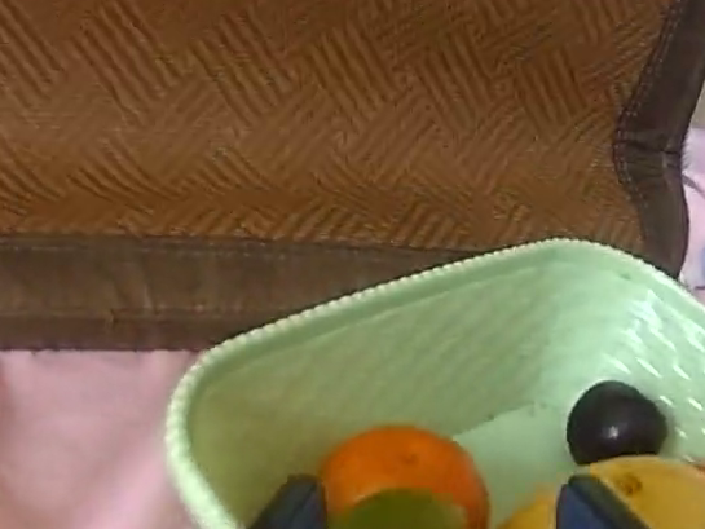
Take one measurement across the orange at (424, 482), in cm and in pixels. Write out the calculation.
True size: about 3.8 cm
Endpoints: (323, 461), (487, 495)
Size in pixels = sqrt((487 - 323)^2 + (495 - 461)^2) = 167 px
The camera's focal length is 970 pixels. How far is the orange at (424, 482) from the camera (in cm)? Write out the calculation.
Distance from the camera = focal length * true size / size in pixels = 970 * 3.8 / 167 = 22.1 cm
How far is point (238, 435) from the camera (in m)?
0.200
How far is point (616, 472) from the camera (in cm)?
19.9
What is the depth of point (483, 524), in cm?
21.5
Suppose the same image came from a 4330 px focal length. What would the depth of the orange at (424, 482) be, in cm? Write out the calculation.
Distance from the camera = focal length * true size / size in pixels = 4330 * 3.8 / 167 = 98.5 cm
